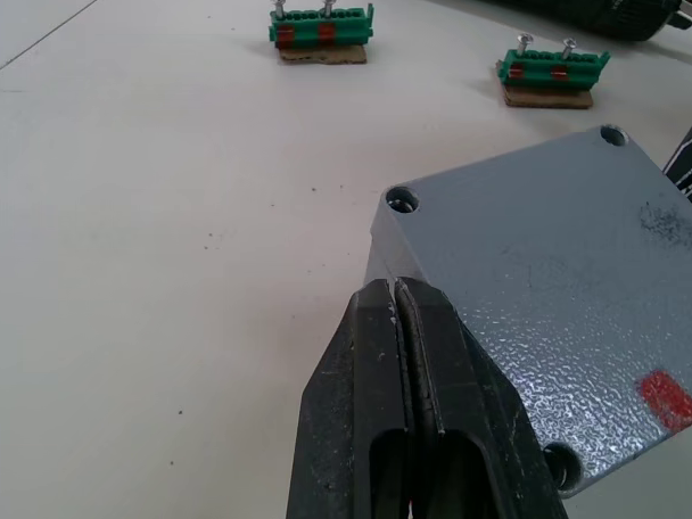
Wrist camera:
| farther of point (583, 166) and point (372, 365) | point (583, 166) |
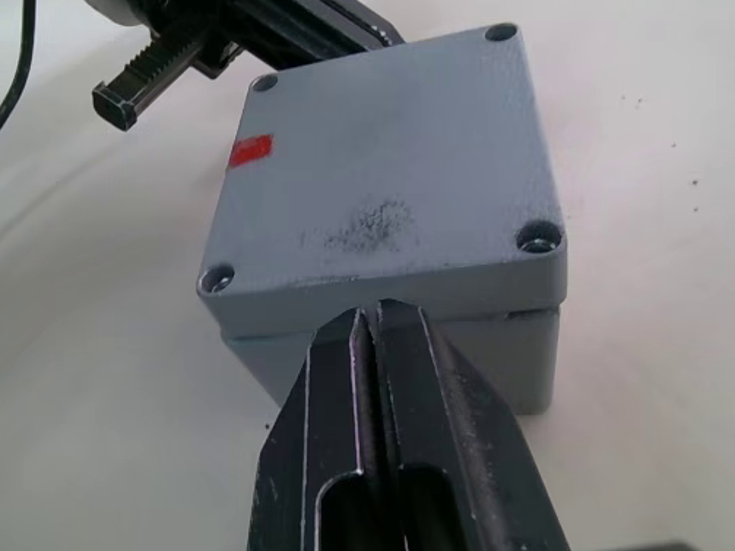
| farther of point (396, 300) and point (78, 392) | point (78, 392) |
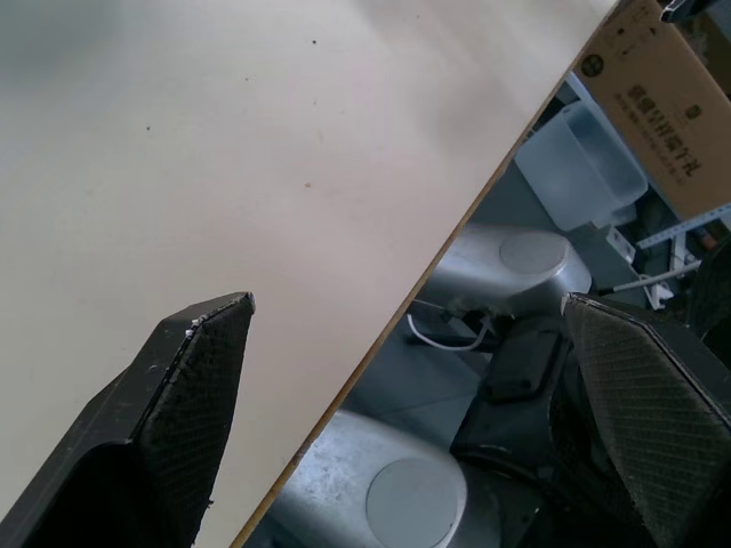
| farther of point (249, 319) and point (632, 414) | point (249, 319) |
